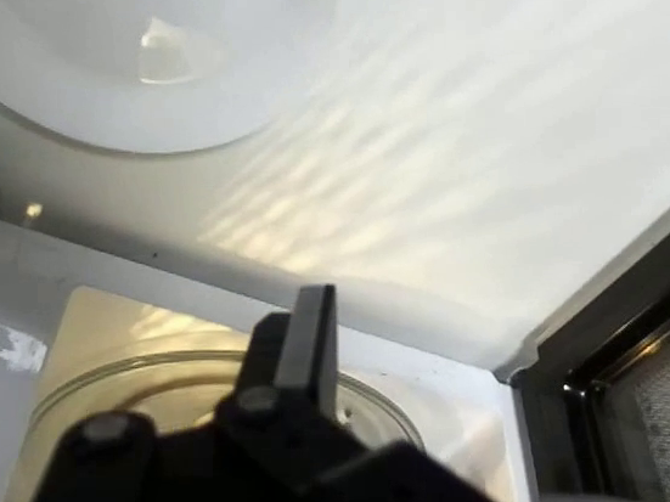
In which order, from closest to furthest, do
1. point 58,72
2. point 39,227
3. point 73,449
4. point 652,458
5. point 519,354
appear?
point 73,449 → point 58,72 → point 652,458 → point 39,227 → point 519,354

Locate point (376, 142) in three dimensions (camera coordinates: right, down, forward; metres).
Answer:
(0.023, -0.059, 0.446)

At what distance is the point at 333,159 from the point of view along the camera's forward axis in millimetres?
455

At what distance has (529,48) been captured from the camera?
40.2 centimetres

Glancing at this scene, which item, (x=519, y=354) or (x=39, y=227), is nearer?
(x=39, y=227)

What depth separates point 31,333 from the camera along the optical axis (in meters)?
0.434

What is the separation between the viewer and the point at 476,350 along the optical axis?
572 millimetres

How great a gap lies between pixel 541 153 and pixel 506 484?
0.211m

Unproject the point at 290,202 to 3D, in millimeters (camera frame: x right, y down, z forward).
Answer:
(-25, -28, 478)

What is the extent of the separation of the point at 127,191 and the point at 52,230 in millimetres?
56

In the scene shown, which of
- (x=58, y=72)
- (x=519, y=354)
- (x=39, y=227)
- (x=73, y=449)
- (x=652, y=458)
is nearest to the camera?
(x=73, y=449)

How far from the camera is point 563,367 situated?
1.695ft

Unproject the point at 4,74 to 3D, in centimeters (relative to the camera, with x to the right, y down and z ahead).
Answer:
(-15.5, -8.4, 40.2)

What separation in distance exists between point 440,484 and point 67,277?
403 mm

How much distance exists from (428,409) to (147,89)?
0.896 ft

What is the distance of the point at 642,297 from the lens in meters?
0.473

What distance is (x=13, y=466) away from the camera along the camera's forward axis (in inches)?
15.34

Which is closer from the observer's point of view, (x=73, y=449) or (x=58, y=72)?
(x=73, y=449)

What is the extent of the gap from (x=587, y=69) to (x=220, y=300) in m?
0.248

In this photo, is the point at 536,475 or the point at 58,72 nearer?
the point at 58,72

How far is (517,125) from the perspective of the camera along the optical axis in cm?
43.7

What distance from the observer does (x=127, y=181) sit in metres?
0.469

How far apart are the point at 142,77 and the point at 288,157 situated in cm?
8.8
